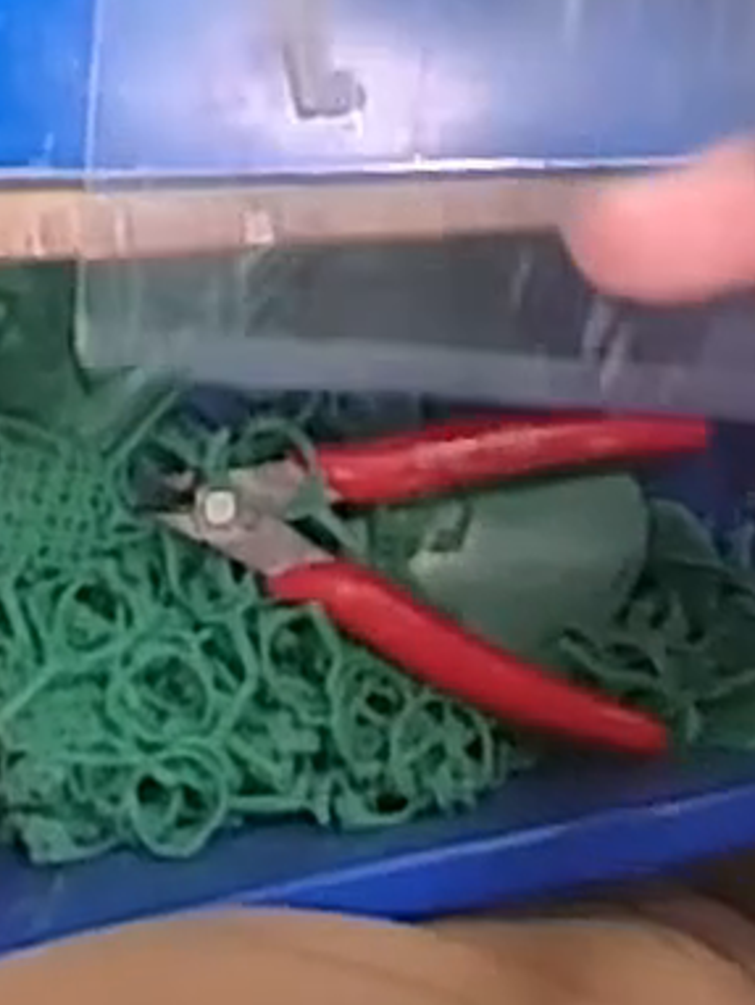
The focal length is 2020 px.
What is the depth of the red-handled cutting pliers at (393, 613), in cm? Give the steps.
Opposite edges: (163, 505), (665, 742)
Real size parallel to the image plane ≈ 12.1 cm
Apparent size = sqrt((665 - 163)^2 + (742 - 505)^2) = 555 px
Distance = focal length * real size / apparent size = 2020 * 12.1 / 555 = 44.0 cm
